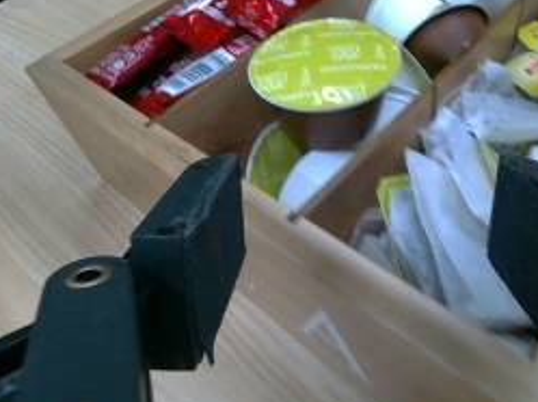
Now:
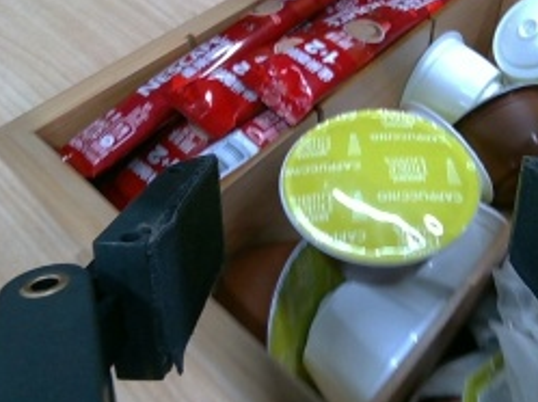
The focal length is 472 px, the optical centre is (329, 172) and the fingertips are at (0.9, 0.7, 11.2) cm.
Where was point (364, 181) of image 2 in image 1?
[311, 62]
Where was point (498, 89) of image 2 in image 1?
[437, 12]
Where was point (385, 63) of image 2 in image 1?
out of view
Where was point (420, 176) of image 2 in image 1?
[354, 55]
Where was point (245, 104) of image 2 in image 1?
[226, 29]
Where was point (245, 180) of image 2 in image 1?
[226, 80]
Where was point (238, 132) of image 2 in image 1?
[221, 48]
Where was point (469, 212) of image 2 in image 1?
[391, 75]
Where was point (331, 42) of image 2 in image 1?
out of view
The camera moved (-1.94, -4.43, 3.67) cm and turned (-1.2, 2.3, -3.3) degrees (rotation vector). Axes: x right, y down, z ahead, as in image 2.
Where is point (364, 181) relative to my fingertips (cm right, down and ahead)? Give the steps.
In image 1: (311, 62)
Lens distortion: small
Without the rotation = (311, 62) rotated by (1.2, -2.3, 3.3) degrees = (299, 50)
Parallax in y = 50 - 181 = -131 px
Pixels from centre = 50 - 172 = -122 px
Depth = (focal length × move down - pixels from centre × move ahead) / parallax = (472 × (-4.43) - (-122) × 3.67) / (-131) = (-2090.96 - (-447.74)) / (-131) = -1643.22 / (-131) = 12.5 cm
Right of the camera = (x - centre x) × depth / focal length = (364 - 329) × 12.5 / 472 = 0.9 cm
Down from the camera = (y - centre y) × depth / focal length = (181 - 172) × 12.5 / 472 = 0.2 cm
From the fingertips = (right, down, depth) - fingertips = (0.9, 0.2, 12.5) - (0.9, 0.7, 11.2) = (0.0, -0.5, 1.3) cm
Between the fingers? maybe
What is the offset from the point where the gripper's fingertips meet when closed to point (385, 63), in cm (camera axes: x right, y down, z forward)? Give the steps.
In image 1: out of view, so can't triangulate
Depth ≈ 17.6 cm
Right of the camera = (x - centre x) × depth / focal length = (385 - 329) × 17.6 / 472 = 2.1 cm
Down from the camera = (y - centre y) × depth / focal length = (63 - 172) × 17.6 / 472 = -4.1 cm
From the fingertips = (right, down, depth) - fingertips = (2.1, -4.1, 17.6) - (0.9, 0.7, 11.2) = (1.2, -4.8, 6.4) cm
Between the fingers? no
